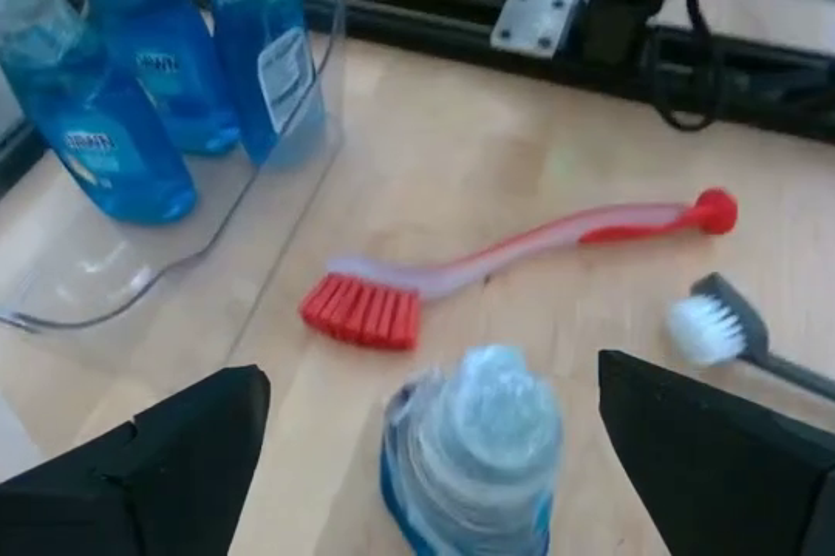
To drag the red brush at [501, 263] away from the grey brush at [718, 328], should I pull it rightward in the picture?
No.

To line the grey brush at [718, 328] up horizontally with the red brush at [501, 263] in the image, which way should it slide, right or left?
Left.

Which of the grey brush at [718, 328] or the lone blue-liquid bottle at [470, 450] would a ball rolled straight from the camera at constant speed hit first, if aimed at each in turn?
The lone blue-liquid bottle.

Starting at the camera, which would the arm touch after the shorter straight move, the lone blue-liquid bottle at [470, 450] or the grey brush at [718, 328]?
The lone blue-liquid bottle.

